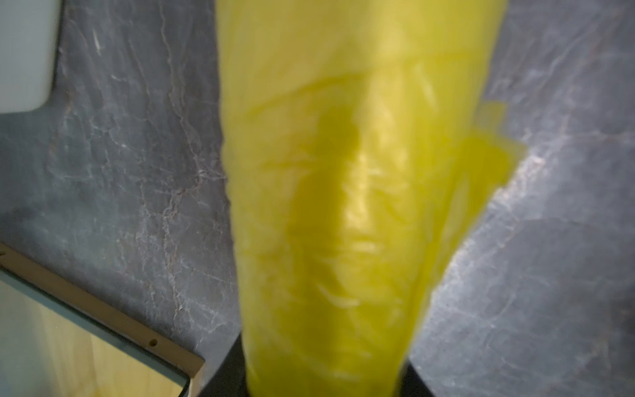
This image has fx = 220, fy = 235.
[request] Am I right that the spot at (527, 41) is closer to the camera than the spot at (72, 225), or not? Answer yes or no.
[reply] yes
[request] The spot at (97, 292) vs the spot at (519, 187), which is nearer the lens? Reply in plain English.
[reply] The spot at (519, 187) is the nearer one.
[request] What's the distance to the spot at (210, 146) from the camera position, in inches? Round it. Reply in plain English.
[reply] Maybe 4 in.
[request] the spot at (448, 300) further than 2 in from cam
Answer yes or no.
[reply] yes
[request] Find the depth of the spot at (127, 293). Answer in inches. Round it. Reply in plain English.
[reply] I'd say 6 in.
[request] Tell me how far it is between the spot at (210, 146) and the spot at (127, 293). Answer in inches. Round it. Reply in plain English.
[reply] Around 5 in.
